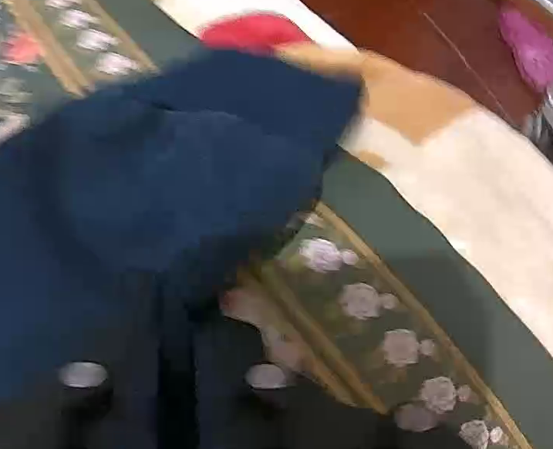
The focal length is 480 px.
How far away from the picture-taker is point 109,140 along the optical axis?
0.145 meters

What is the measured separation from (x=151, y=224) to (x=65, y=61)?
117mm

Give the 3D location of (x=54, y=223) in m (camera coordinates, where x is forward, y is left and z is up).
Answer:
(0.131, 0.066, -0.001)

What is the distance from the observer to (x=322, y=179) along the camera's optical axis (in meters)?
0.156

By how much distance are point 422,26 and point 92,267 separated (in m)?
1.005

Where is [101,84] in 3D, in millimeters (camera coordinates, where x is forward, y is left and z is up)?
(193, 77, 62)

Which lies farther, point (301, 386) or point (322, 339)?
point (322, 339)

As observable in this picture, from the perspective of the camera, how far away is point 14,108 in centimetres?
18.0

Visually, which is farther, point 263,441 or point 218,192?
point 218,192

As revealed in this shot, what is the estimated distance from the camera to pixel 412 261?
0.486 feet

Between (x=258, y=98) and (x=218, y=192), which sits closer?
(x=218, y=192)

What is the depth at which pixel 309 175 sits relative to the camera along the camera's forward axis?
15.0 cm

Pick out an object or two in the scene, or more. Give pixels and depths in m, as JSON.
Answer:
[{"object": "large navy blue garment", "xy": [114, 200], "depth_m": 0.137}]

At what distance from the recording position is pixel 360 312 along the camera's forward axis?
139mm

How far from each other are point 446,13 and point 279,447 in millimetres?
1101

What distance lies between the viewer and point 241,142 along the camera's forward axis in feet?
0.494

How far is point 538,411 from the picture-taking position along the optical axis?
131 millimetres

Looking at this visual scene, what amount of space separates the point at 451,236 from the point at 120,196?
111mm
